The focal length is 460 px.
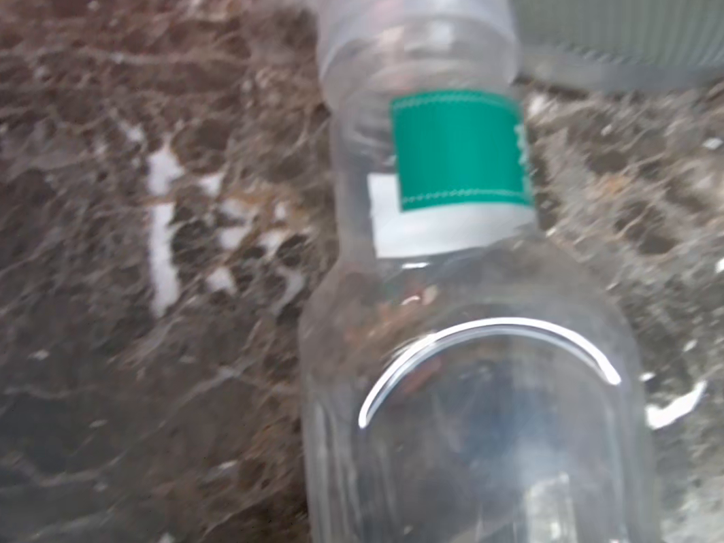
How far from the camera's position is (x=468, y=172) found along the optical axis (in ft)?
0.257

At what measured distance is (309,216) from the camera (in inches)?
4.89

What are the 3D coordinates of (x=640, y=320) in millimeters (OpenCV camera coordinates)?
(81, 13, 124)

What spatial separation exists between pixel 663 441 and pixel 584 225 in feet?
0.207

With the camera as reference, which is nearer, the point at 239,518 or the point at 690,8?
the point at 690,8

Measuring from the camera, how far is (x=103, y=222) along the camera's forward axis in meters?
0.122

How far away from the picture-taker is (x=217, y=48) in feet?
0.419

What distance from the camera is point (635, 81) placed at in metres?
0.121

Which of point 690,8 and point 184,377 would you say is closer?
point 690,8

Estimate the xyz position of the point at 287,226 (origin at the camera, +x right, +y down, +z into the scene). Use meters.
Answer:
(-0.019, -0.010, 0.124)

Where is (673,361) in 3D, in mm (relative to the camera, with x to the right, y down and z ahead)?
(92, 25, 124)

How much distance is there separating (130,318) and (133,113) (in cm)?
4.8

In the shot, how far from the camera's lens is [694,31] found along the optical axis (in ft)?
0.319

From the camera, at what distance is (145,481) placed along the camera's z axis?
0.116 metres

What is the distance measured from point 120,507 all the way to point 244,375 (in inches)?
1.63

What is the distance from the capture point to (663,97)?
13.1cm

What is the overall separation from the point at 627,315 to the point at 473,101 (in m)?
0.081

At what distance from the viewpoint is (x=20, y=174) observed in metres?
0.123

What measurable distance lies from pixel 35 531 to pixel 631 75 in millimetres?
183

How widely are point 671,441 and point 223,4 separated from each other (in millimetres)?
167
